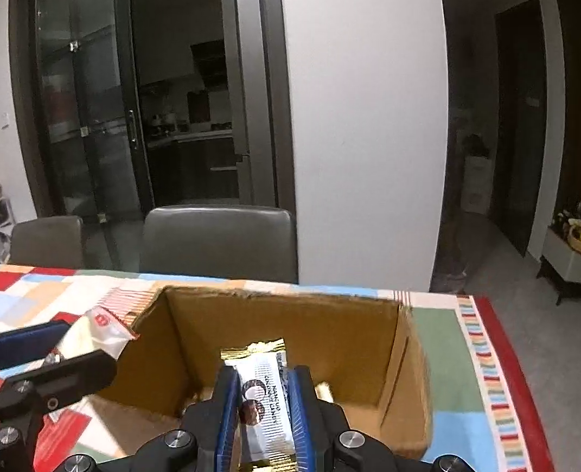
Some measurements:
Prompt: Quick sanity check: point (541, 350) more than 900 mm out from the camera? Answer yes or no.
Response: yes

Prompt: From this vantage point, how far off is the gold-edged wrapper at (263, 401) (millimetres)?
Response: 108 mm

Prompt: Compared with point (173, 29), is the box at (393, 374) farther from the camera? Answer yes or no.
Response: no

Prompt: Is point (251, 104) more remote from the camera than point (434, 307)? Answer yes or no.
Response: yes

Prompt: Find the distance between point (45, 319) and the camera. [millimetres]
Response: 514 mm

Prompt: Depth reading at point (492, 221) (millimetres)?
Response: 2967 mm

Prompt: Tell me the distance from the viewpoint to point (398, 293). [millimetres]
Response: 556 mm

